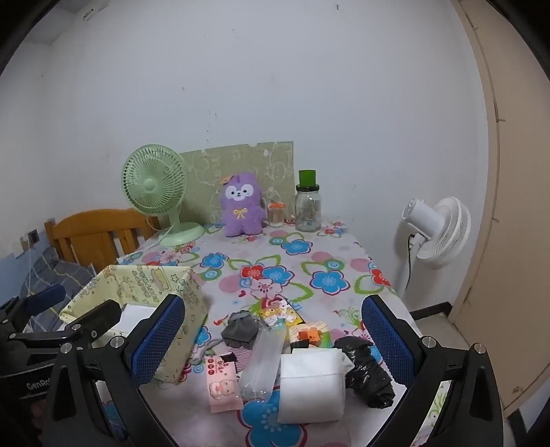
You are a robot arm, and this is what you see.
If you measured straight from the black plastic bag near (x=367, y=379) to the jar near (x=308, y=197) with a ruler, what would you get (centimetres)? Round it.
53

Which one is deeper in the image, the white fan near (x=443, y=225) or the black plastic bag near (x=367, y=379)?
white fan

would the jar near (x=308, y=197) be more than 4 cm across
yes

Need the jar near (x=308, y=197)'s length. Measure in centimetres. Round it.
14

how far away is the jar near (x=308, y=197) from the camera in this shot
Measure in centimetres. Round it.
63

